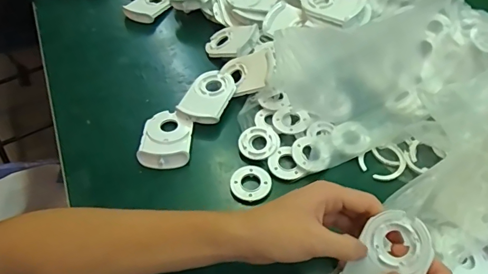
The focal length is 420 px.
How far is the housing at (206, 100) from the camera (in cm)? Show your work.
Endpoints: (226, 74), (193, 121)
Real size ≈ 7.3 cm
Size in pixels = √((226 − 193)² + (121 − 74)²) = 57 px
Distance from the camera = focal length × real size / size in pixels = 420 × 7.3 / 57 = 53.8 cm
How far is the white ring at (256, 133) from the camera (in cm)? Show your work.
Endpoints: (238, 143), (280, 143)
Real size ≈ 4.9 cm
Size in pixels = 280 − 238 = 42 px
Distance from the camera = focal length × real size / size in pixels = 420 × 4.9 / 42 = 49.0 cm
